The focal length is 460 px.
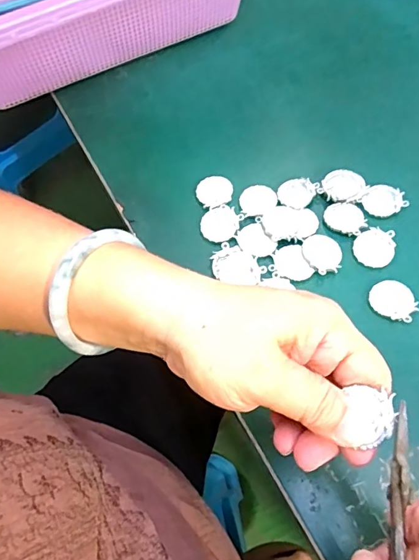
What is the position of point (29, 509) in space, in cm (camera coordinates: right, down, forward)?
(-6.9, 8.8, 17.7)

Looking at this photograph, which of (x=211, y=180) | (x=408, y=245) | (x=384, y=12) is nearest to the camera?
(x=408, y=245)

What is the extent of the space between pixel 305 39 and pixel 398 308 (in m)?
0.285

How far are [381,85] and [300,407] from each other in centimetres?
33.3

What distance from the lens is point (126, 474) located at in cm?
29.9

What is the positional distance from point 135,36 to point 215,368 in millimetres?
332

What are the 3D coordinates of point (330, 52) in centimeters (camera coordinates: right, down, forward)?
(11.3, -21.1, 43.0)

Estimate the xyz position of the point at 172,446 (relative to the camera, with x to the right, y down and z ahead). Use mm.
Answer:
(-40, 179, 494)

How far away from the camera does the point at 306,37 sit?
43.9cm

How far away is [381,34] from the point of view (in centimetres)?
43.7

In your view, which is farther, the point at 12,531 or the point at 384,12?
the point at 384,12

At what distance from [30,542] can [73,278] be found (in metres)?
0.112

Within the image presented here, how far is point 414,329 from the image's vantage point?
0.983 feet

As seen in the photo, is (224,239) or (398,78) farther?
(398,78)

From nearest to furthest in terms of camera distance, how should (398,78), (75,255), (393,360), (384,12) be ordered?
(75,255), (393,360), (398,78), (384,12)

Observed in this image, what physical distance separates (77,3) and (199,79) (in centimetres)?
12.0

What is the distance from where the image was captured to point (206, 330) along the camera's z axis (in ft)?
0.637

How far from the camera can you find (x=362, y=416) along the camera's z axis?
0.653ft

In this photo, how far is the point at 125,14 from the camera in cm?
36.9

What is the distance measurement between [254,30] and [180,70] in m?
0.087

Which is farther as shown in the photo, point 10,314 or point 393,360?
point 393,360

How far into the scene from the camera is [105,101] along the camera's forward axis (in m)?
0.415

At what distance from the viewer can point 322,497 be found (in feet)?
0.852
